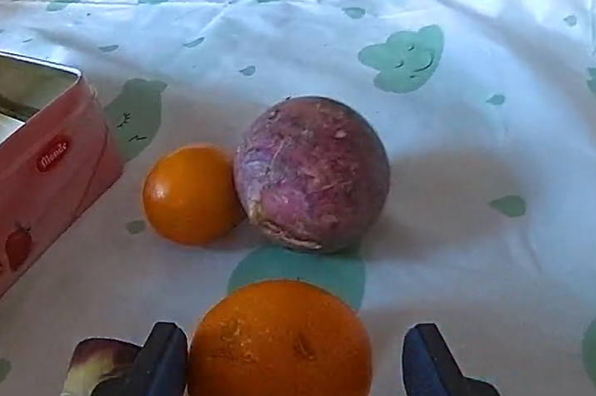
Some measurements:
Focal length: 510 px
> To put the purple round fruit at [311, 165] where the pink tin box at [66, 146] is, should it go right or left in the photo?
left
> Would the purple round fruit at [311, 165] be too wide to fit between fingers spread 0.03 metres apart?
yes
